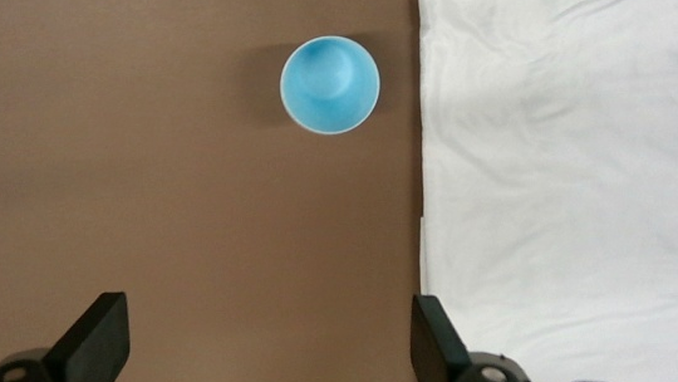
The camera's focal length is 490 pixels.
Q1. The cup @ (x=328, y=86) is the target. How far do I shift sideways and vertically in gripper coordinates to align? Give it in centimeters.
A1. You'd move 3.6 centimeters to the right and 8.9 centimeters up.

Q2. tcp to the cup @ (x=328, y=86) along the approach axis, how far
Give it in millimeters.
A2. That'd be 300 millimeters.

